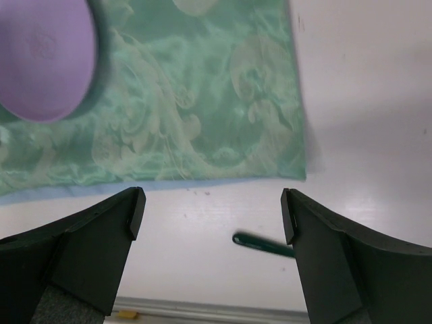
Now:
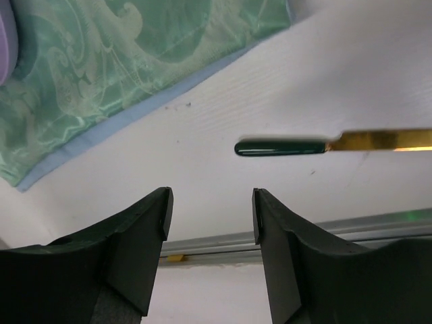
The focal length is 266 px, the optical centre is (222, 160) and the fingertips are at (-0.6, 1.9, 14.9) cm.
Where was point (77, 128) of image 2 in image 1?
[101, 178]
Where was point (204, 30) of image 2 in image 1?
[246, 157]
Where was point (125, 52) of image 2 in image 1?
[176, 144]
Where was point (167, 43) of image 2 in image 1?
[215, 153]
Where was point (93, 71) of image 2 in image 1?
[141, 145]
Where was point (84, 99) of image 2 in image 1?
[122, 161]
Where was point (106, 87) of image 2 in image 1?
[148, 160]
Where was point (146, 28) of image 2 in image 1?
[201, 137]
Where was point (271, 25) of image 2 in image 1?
[292, 175]
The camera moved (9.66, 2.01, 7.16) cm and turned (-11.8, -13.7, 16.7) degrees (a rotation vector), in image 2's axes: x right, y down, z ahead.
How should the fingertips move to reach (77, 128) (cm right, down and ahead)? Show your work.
Match in image 1: (101, 178)
Lens distortion: small
With the camera's turn undone = (101, 178) rotated by (11.8, 13.7, -16.7) degrees = (173, 147)
Shift in x = 173 - 77 = 96 px
Pixels from centre = 173 - 222 = -49 px
Depth = (focal length · move right - pixels from centre · move ahead) / shift = (266 · 9.66 - (-49) · 7.16) / 96 = (2569.56 - (-350.84)) / 96 = 2920.4 / 96 = 30.4 cm
Right of the camera = (x - centre x) · depth / focal length = (77 - 222) · 30.4 / 266 = -16.6 cm
Down from the camera = (y - centre y) · depth / focal length = (128 - 160) · 30.4 / 266 = -3.7 cm
From the fingertips = (right, down, depth) - fingertips = (-16.6, -3.7, 30.4) - (-0.6, 1.9, 14.9) = (-16.0, -5.6, 15.5) cm
Between the fingers? no
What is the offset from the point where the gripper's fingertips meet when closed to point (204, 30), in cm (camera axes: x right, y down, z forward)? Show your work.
Match in image 1: (246, 157)
Lens distortion: small
With the camera's turn undone = (246, 157) rotated by (11.8, 13.7, -16.7) degrees = (303, 83)
Shift in x = 303 - 204 = 99 px
Pixels from centre = 303 - 222 = 81 px
Depth = (focal length · move right - pixels from centre · move ahead) / shift = (266 · 9.66 - 81 · 7.16) / 99 = (2569.56 - 579.96) / 99 = 1989.6 / 99 = 20.1 cm
Right of the camera = (x - centre x) · depth / focal length = (204 - 222) · 20.1 / 266 = -1.4 cm
Down from the camera = (y - centre y) · depth / focal length = (30 - 160) · 20.1 / 266 = -9.8 cm
From the fingertips = (right, down, depth) - fingertips = (-1.4, -9.8, 20.1) - (-0.6, 1.9, 14.9) = (-0.8, -11.7, 5.2) cm
Between the fingers? no
